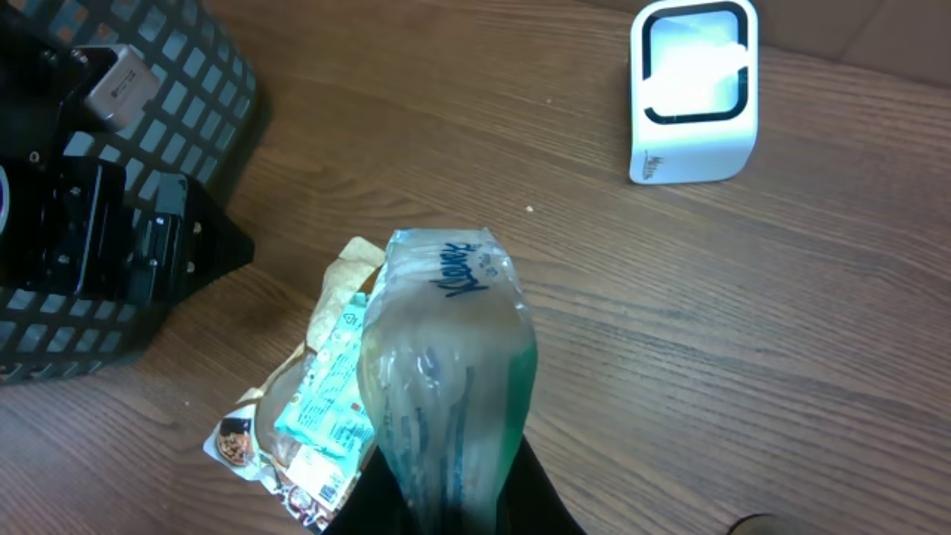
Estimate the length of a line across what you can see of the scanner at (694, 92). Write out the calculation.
True span ≈ 8.9 cm
Endpoints: (630, 92), (758, 92)
Span in pixels = 758 − 630 = 128 px
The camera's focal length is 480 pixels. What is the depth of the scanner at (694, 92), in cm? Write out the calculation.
Depth = focal length × true span ÷ span in pixels = 480 × 8.9 ÷ 128 = 33.4 cm
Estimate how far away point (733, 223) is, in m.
0.391
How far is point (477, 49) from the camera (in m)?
0.489
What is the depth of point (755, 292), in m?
0.375
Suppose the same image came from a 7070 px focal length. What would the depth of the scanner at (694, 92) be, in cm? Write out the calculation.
Depth = focal length × true span ÷ span in pixels = 7070 × 8.9 ÷ 128 = 491.6 cm
